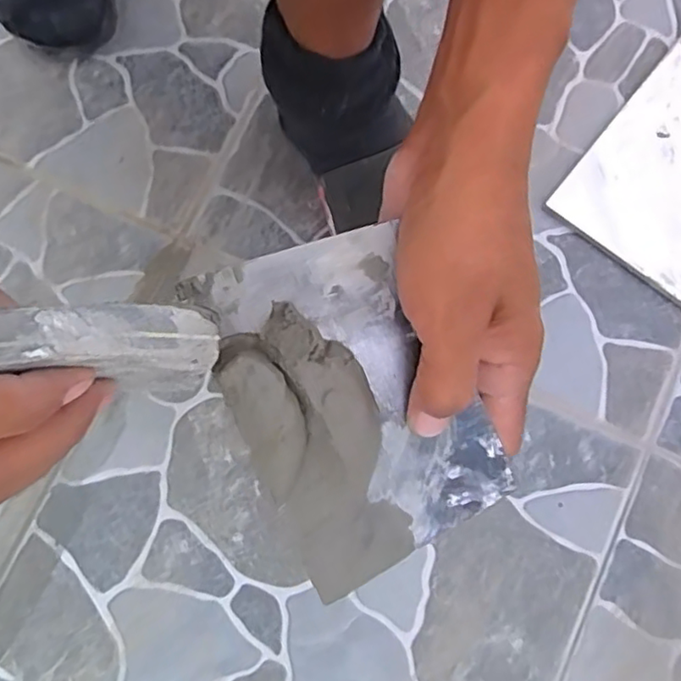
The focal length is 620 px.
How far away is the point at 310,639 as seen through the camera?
0.449m

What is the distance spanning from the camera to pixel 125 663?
447 mm

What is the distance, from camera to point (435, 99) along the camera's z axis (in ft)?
0.801

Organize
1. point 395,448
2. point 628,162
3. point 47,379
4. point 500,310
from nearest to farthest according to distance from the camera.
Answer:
1. point 47,379
2. point 500,310
3. point 395,448
4. point 628,162

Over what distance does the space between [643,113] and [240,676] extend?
21.08 inches

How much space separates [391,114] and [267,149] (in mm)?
141

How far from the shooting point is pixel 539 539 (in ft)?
1.506

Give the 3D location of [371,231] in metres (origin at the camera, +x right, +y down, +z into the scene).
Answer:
(0.012, -0.043, 0.246)

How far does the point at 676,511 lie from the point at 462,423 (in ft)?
0.962

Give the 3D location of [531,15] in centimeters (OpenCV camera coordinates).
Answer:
(6.8, -11.6, 22.2)

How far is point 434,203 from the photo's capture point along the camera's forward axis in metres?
0.224

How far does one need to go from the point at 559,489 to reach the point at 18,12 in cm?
57.6

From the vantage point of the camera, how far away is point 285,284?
244 mm

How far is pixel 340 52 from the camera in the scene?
36.0 cm

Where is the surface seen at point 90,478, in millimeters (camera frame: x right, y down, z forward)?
(-190, 105, 471)

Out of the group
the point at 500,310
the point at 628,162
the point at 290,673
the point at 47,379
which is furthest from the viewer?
the point at 628,162

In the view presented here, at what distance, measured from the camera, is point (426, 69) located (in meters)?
0.545

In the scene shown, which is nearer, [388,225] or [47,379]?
[47,379]

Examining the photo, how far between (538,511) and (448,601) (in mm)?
94

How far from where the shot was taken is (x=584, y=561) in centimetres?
45.4

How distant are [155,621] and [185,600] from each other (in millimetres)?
26
